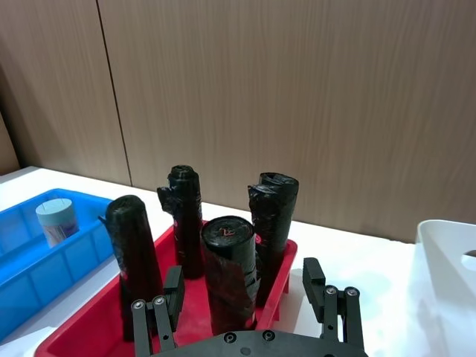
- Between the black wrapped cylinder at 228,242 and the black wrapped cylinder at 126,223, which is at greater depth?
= black wrapped cylinder at 126,223
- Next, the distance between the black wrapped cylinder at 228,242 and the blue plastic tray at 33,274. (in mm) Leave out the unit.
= 278
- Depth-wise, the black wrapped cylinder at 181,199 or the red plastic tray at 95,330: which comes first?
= red plastic tray
